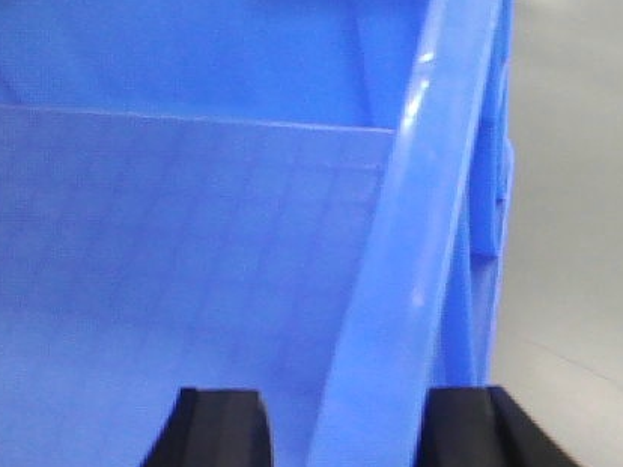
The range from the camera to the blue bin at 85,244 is 342 millimeters.
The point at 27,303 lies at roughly 334 millimeters from the camera.
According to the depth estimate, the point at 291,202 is 346 millimeters from the camera.
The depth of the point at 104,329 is 319 millimeters.
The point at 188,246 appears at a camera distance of 330 millimeters.
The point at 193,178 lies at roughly 348 millimeters from the camera.
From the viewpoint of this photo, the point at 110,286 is 328 millimeters away.
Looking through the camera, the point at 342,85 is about 314 millimeters away.
